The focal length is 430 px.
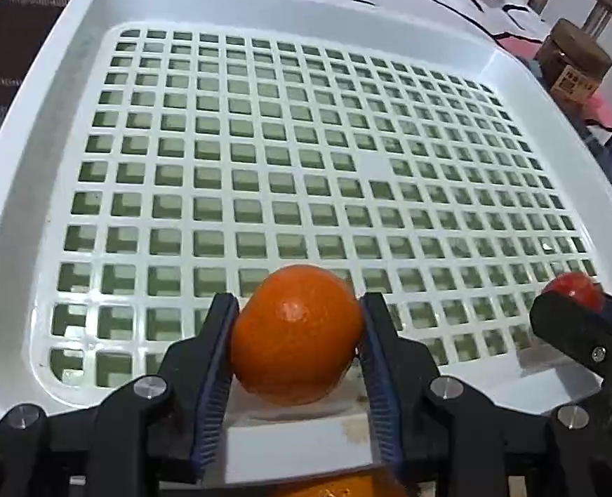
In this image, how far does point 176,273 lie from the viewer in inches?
5.57

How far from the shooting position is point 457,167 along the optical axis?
0.219 meters

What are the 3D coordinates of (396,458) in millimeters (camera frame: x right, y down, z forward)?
(16, 39, 71)

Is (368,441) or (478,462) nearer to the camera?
(478,462)

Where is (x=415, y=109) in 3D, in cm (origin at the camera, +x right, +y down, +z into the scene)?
(6.5, -8.1, 23.9)

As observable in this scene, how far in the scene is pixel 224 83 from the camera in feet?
0.668

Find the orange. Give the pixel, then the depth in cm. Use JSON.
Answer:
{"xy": [296, 333], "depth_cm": 9.9}

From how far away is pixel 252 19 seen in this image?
233 millimetres

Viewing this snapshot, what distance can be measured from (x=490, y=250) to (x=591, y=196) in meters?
0.100

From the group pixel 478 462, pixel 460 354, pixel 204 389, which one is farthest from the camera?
pixel 460 354

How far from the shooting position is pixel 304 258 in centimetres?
16.0

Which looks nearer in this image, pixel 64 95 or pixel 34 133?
pixel 34 133

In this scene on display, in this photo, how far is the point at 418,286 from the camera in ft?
0.548

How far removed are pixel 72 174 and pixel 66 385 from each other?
0.082 metres

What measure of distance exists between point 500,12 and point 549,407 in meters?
0.542

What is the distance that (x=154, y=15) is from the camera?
0.217m

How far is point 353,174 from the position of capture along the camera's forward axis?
7.56 inches
